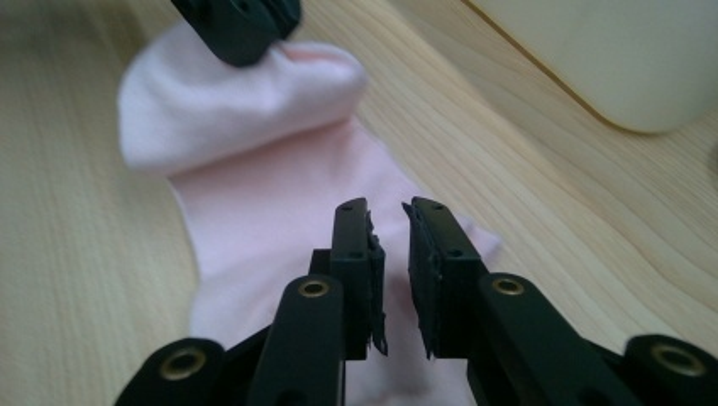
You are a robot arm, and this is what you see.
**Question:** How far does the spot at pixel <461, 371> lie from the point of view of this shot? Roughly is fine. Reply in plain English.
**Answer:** From the lens, the spot at pixel <461, 371> is about 115 mm away.

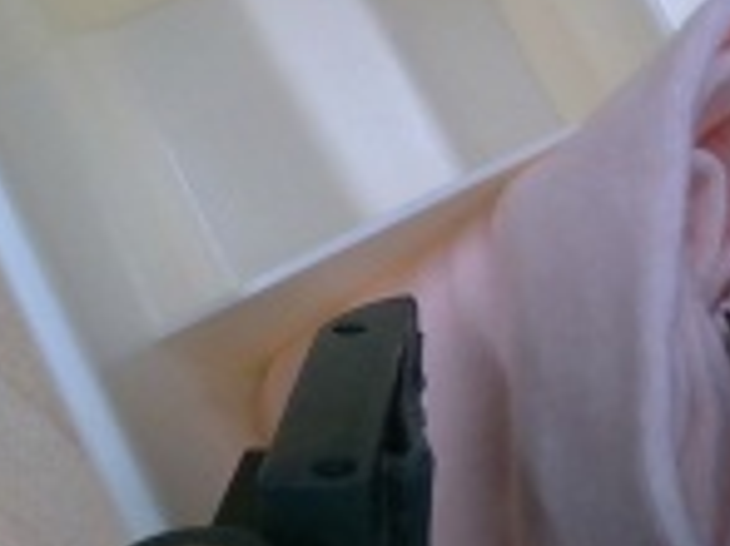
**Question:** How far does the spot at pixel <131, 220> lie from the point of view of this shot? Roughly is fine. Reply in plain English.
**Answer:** From the lens, the spot at pixel <131, 220> is about 159 mm away.

